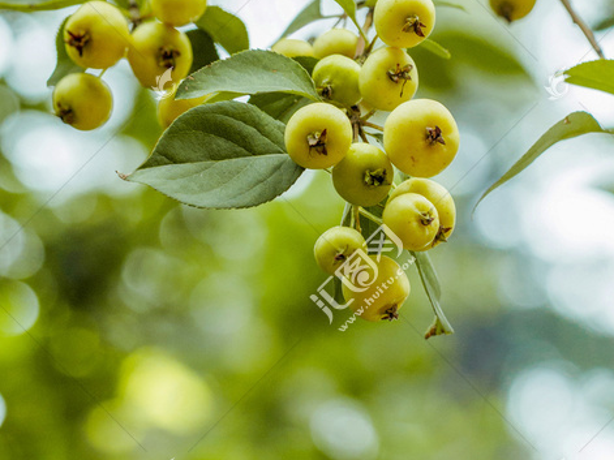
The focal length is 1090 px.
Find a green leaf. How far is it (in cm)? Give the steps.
Position in the image: (220, 158)
Opposite edges: (128, 177), (286, 153)
Size in pixels = sqrt((286 - 128)^2 + (177 - 153)^2) = 160 px
Real size ≈ 3.6 cm
Distance = focal length * real size / size in pixels = 1090 * 3.6 / 160 = 24.5 cm
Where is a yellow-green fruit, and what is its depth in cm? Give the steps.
Position in the image: (421, 137)
Opposite edges: (419, 99), (424, 176)
Size in pixels = sqrt((424 - 419)^2 + (176 - 99)^2) = 77 px
Real size ≈ 1.7 cm
Distance = focal length * real size / size in pixels = 1090 * 1.7 / 77 = 24.1 cm
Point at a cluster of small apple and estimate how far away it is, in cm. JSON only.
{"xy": [377, 146], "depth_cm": 25.2}
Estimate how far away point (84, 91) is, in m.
0.300
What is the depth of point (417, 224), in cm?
23.7
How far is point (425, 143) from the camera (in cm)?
24.2
